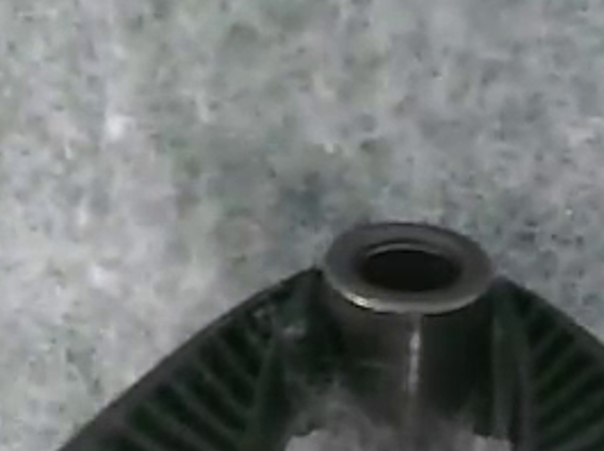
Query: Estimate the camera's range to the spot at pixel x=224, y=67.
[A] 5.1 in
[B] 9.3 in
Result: A
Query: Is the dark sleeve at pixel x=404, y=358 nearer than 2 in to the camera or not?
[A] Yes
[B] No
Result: B
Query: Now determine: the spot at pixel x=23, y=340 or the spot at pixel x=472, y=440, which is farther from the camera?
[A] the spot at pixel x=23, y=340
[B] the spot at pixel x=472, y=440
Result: A
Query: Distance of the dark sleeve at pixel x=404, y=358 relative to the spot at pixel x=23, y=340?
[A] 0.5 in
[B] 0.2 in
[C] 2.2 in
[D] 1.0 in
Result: C
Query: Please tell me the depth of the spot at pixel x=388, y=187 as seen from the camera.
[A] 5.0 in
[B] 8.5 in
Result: A
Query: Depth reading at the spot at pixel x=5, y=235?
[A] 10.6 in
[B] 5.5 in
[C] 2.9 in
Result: B
